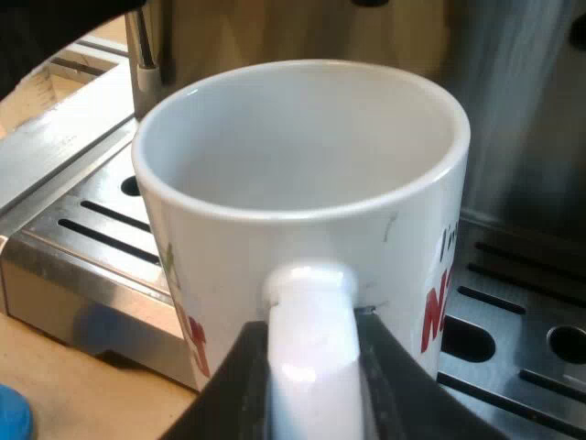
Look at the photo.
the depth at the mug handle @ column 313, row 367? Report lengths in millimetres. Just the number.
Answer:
92
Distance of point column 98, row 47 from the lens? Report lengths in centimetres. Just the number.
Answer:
48.3
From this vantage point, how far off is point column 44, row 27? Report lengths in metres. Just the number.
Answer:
0.136
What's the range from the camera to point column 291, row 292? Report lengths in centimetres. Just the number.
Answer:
10.7
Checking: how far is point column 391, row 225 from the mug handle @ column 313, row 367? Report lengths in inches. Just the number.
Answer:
1.5
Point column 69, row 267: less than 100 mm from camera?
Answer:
no
